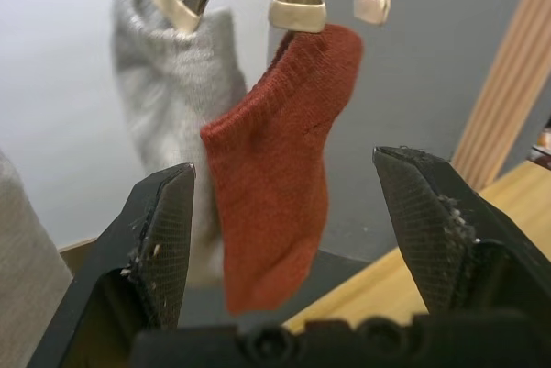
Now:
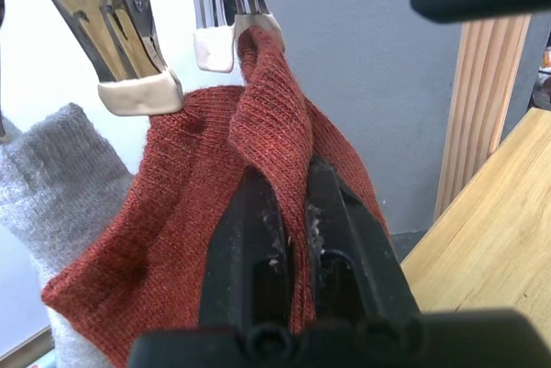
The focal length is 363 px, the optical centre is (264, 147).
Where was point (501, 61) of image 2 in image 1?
[514, 106]
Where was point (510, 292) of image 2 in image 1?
hidden
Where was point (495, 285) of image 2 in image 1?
hidden
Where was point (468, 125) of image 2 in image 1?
[473, 157]
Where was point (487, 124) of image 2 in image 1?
[489, 159]
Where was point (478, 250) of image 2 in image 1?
hidden
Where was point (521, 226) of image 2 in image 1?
hidden
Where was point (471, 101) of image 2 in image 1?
[481, 136]
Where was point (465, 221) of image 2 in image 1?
hidden
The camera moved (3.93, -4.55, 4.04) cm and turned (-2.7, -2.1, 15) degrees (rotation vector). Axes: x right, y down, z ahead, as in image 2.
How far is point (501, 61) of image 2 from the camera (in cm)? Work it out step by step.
Match in image 1: (514, 106)
Lens distortion: small
Without the rotation = (514, 106) rotated by (2.7, 2.1, -15) degrees = (515, 20)
Disparity in y = 20 − 61 = -41 px
Pixels from centre = 20 − 147 = -127 px
Depth = (focal length × move down − pixels from centre × move ahead) / disparity = (363 × (-4.55) − (-127) × 4.04) / (-41) = (-1651.65 − (-513.08)) / (-41) = -1138.57 / (-41) = 27.8 cm
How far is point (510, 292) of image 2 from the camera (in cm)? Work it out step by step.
Match in image 1: hidden, so can't triangulate
Estimated depth ≈ 22.8 cm
